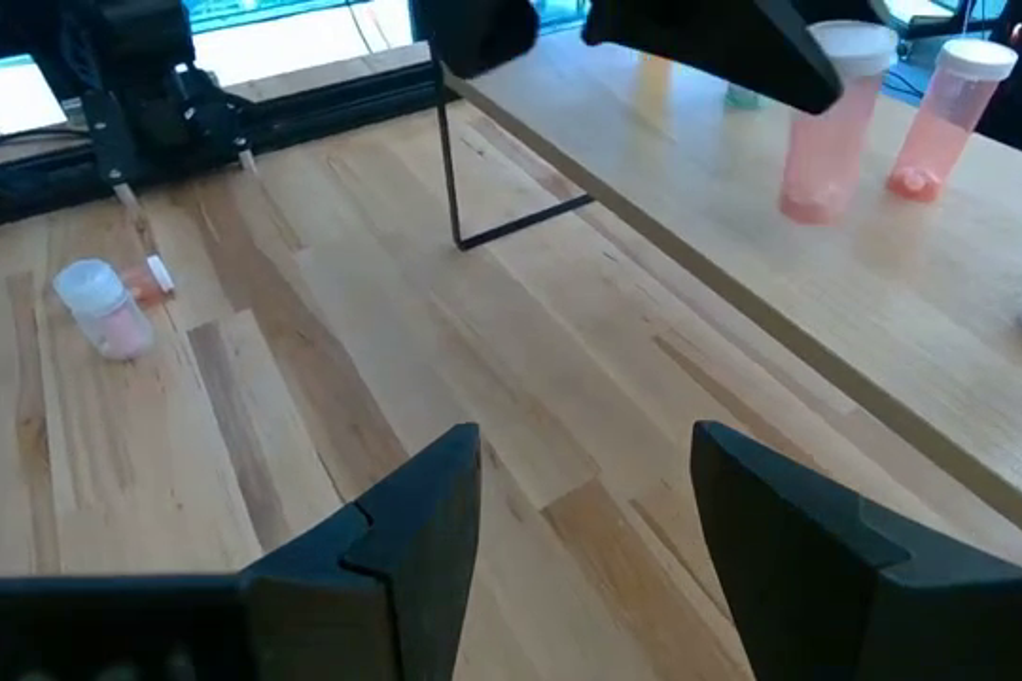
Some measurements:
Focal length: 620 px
How much jaw opening does the pink bottle at (973, 67) require?
A. 0.05 m B. 0.02 m
-> B. 0.02 m
Tell me how wide the cap at (91, 290) is.
A. 0.02 m B. 0.01 m C. 0.08 m D. 0.04 m
-> D. 0.04 m
Quick one: depth of the cap at (91, 290)?
A. 0.14 m B. 0.60 m C. 0.23 m D. 0.37 m
-> D. 0.37 m
How far from the camera would you say the pink bottle at (973, 67) is?
A. 0.47 m B. 0.06 m C. 0.24 m D. 0.12 m
-> C. 0.24 m
